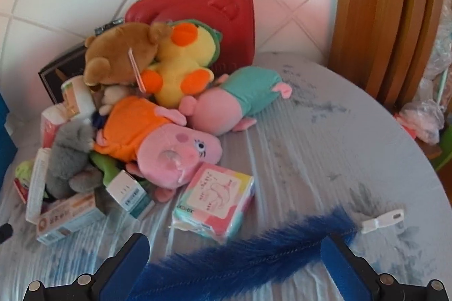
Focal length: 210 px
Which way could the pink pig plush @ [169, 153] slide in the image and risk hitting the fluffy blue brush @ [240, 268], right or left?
right

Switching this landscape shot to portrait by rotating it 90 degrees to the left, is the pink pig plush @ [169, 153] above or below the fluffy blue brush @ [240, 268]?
below

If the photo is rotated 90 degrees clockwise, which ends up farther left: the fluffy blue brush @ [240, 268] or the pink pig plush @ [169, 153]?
the fluffy blue brush

